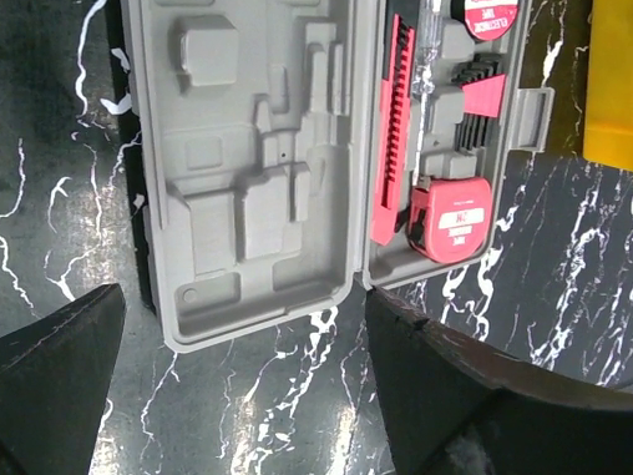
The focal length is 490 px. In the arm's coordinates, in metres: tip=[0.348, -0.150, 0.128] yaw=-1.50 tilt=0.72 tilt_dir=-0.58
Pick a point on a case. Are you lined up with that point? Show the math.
Case: pixel (254, 25)
Spot straight below the gripper: (147, 217)
Offset right in the picture ≈ 0.062 m
Offset up in the picture ≈ 0.088 m
Picture right, in the arm's axes = (cos(yaw), sin(yaw)) = (cos(-1.50), sin(-1.50)) = (0.071, -0.997)
Picture up, in the arm's axes = (-sin(yaw), cos(yaw)) = (0.997, 0.071)
Move = offset right × picture right + offset up × picture up = 0.062 × (0.071, -0.997) + 0.088 × (0.997, 0.071) = (0.092, -0.056) m
Target = tip + move = (0.348, -0.150) + (0.092, -0.056) = (0.440, -0.206) m
Length of the move = √(0.092² + (-0.056)²) = 0.108 m
Lined up (within 0.02 m)? 0.108 ≥ 0.02, so no
